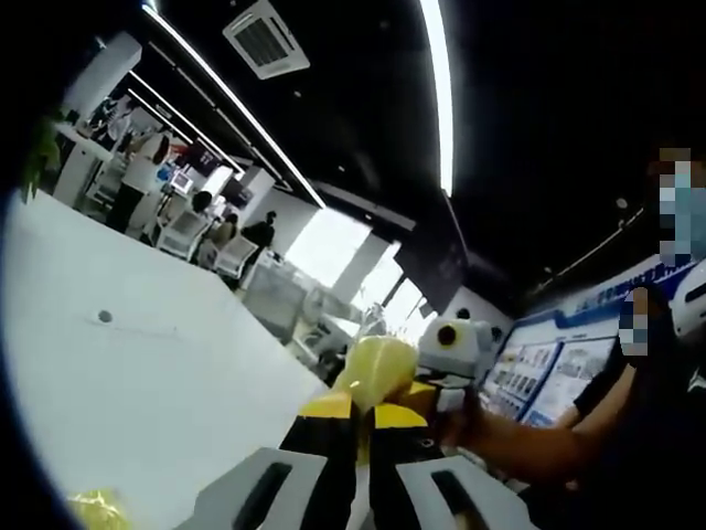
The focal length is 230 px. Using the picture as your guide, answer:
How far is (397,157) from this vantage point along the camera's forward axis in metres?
2.63

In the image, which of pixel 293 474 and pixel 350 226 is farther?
pixel 350 226

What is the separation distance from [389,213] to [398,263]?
3.53 metres

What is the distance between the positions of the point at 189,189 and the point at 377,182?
9.379 ft

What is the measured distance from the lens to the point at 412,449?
62mm

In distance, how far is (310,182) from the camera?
14.925ft

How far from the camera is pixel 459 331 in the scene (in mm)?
239

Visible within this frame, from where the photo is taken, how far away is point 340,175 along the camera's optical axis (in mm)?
3856

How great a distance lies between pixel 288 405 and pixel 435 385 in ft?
1.51

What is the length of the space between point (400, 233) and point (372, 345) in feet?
15.06

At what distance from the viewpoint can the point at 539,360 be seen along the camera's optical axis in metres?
1.92

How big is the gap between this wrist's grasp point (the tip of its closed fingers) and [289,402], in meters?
0.53

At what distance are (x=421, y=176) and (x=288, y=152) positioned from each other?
2.64 metres

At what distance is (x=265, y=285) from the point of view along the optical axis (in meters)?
1.40

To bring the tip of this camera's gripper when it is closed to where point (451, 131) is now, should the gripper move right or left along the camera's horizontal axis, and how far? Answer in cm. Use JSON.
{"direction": "right", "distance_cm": 66.0}

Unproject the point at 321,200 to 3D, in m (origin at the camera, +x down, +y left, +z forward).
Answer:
(-2.008, 1.011, 5.161)

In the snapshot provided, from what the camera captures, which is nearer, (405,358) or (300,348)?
(405,358)

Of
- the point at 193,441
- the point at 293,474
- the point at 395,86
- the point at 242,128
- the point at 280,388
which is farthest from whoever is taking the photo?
the point at 242,128

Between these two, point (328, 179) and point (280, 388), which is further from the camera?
point (328, 179)

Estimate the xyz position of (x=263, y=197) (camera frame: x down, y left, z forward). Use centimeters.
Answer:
(-238.2, 271.8, 551.3)

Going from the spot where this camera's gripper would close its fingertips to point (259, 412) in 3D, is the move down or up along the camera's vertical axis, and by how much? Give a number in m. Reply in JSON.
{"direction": "down", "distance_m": 0.227}

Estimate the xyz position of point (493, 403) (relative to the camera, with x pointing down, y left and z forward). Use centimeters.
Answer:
(146.5, -161.1, 233.3)

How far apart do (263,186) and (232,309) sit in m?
5.58

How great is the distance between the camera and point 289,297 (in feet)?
5.06

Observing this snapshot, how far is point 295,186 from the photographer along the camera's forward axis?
535.1cm

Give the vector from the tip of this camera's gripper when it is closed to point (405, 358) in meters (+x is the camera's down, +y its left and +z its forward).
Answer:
(-0.009, -0.026, 0.006)

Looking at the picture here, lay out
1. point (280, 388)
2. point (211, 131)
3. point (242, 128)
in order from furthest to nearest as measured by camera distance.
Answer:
point (211, 131), point (242, 128), point (280, 388)
